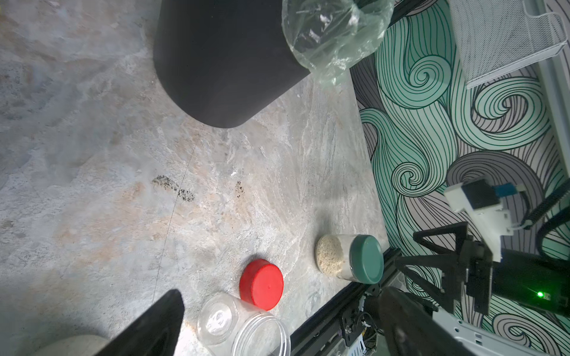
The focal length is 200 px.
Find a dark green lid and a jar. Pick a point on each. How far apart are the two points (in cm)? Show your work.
Dark green lid: at (367, 257), depth ~ 36.0 cm
Jar: at (349, 256), depth ~ 37.0 cm
Gap across the image ~ 2.9 cm
Depth gap = 37.0 - 36.0 = 1.0 cm
Straight-line distance = sqrt(gap across the image**2 + depth gap**2) = sqrt(2.9**2 + 1.0**2) = 3.1 cm
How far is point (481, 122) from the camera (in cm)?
55.0
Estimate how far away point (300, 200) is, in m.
0.440
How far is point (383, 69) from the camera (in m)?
0.708
